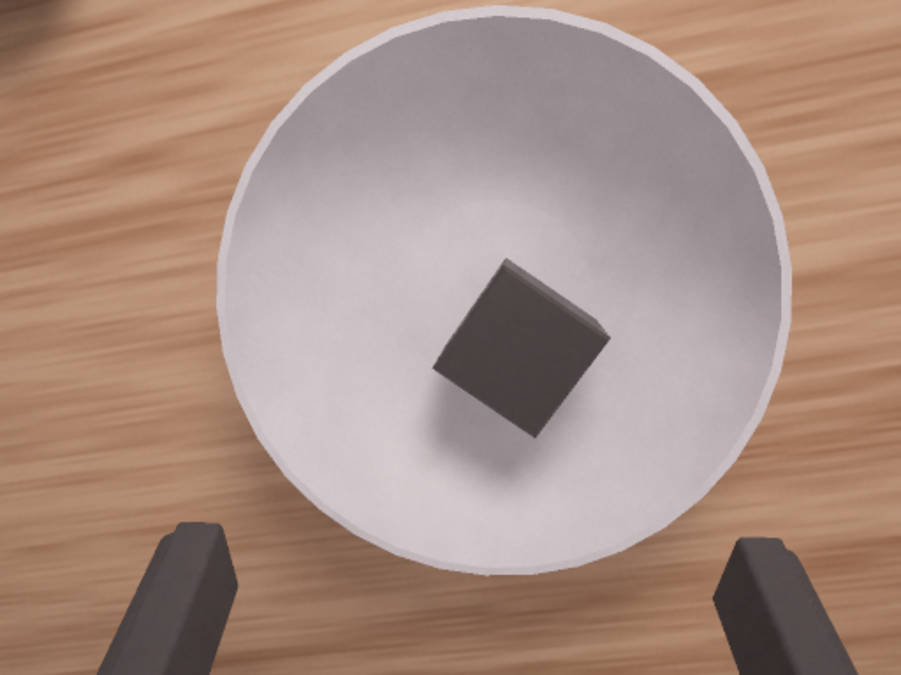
How far does the block at column 521, row 348 sit from the gripper fingertips? Answer in cm. Roughly is fine. Spell it out.
Nine centimetres
After a 28 centimetres push forward along its pointing axis, is the end effector still shy of the bowl at column 423, row 234? Write 1 for yes and 0 for no.
0
Distance from the end of the fingers to pixel column 687, row 500, please. Answer in cm. Roughly is fine. Spell it out.
Eleven centimetres
Is the bowl at column 423, row 234 on the gripper's line, within 3 centimetres? Write 1 for yes and 0 for no.
1
